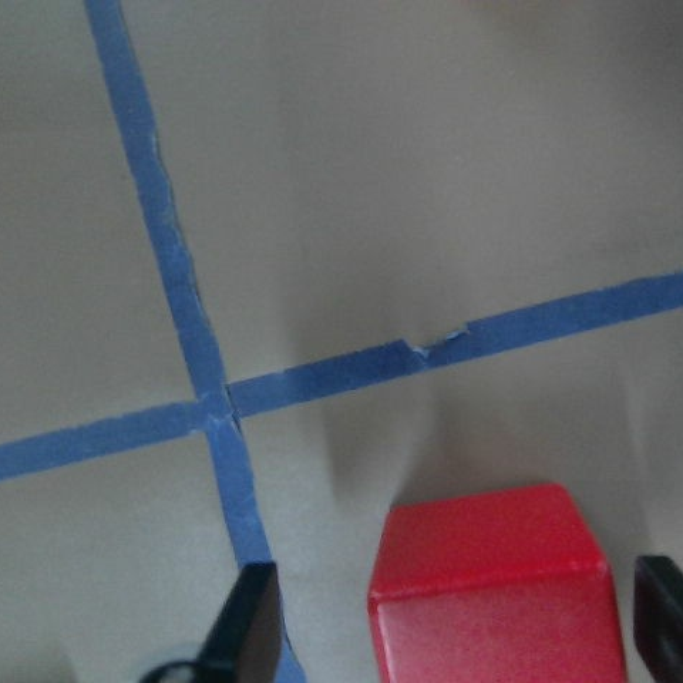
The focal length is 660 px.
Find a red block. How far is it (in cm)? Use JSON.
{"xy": [491, 586], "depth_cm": 13.3}
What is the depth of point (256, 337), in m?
0.177
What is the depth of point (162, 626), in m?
0.187
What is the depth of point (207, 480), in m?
0.182
